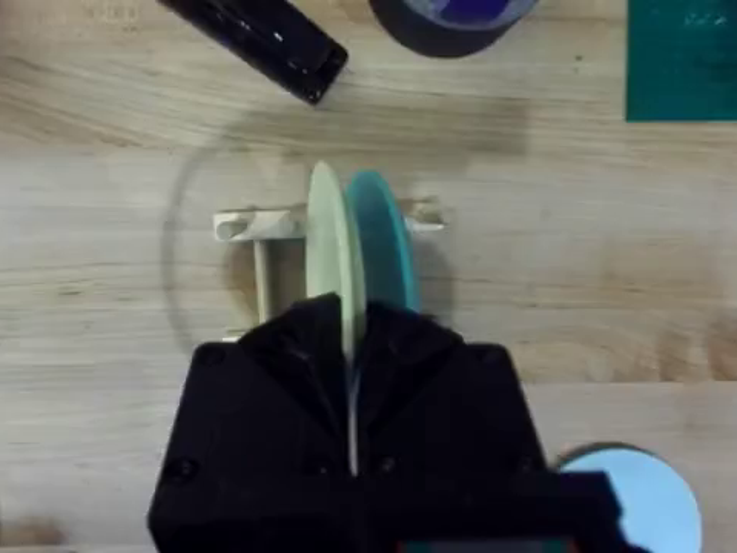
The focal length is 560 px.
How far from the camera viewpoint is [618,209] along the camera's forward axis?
1.114ft

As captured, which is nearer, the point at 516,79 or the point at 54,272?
the point at 54,272

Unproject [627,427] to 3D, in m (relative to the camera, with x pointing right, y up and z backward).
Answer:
(0.159, -0.093, -0.353)

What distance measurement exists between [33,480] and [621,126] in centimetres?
39.6

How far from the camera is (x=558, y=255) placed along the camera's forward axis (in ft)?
1.108

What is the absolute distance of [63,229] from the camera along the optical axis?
30.3 cm

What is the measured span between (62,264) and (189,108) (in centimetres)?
11.2

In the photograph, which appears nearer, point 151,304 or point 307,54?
point 307,54

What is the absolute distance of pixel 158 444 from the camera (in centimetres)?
32.0

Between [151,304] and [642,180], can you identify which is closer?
[151,304]

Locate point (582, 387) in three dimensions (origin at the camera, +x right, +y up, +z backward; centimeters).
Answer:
(13.0, -6.8, -34.7)

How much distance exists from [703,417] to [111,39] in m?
0.414

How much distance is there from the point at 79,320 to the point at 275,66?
6.96 inches

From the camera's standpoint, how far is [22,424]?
0.309 meters

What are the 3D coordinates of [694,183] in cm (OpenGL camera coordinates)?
(19.5, 5.6, -34.4)

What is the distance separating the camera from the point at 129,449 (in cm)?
31.8

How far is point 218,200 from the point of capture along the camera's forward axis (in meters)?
0.312

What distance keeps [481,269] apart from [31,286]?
0.255 m

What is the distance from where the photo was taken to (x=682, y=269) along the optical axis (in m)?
0.348

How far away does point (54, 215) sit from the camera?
0.302 meters

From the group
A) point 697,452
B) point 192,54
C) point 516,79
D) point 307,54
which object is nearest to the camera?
point 307,54

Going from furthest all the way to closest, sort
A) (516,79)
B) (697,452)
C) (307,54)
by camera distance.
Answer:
(697,452) > (516,79) > (307,54)

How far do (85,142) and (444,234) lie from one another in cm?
20.7
